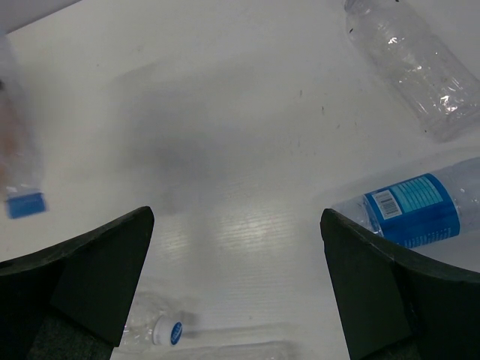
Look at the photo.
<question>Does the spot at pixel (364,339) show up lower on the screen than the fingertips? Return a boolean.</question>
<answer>true</answer>
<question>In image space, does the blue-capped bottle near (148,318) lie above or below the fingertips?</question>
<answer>below</answer>
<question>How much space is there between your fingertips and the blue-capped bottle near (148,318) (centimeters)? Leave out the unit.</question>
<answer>31.1</answer>
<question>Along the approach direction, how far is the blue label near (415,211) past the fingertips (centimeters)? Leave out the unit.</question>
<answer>6.2</answer>
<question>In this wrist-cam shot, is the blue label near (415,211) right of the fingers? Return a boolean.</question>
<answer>true</answer>
